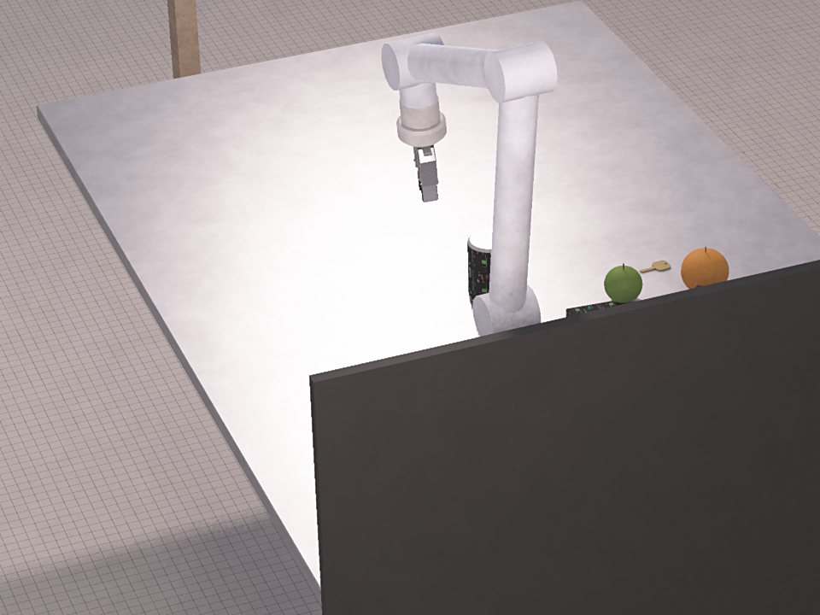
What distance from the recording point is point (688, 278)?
15.931 ft

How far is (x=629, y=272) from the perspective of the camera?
15.893ft

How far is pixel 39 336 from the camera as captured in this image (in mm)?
6461

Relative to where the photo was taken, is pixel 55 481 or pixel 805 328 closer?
pixel 805 328

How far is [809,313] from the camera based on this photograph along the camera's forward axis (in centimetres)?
422.7

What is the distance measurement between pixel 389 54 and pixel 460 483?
78.4cm

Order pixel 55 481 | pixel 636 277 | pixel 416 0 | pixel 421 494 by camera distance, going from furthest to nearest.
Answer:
pixel 416 0 > pixel 55 481 > pixel 636 277 > pixel 421 494

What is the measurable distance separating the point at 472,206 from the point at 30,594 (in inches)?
48.12

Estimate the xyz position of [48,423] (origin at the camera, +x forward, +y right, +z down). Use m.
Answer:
(6.163, -0.763, 0.244)

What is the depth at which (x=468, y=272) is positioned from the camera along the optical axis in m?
4.871

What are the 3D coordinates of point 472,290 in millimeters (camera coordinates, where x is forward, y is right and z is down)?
(4873, 105, -28)

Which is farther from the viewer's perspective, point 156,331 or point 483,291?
point 156,331

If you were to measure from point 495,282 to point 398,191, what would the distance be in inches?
30.00

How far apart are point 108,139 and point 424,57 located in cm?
108.6

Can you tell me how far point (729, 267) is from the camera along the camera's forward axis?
495.9cm

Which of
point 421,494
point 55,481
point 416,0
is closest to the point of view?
point 421,494

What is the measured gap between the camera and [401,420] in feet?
13.308

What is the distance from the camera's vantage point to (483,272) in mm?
4840

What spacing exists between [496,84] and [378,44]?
4.881ft

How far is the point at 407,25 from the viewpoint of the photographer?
304.69 inches

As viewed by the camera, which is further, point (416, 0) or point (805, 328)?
point (416, 0)

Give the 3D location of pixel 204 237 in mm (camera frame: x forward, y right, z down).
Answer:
(5096, -358, -121)

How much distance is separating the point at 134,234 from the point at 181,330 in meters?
0.340
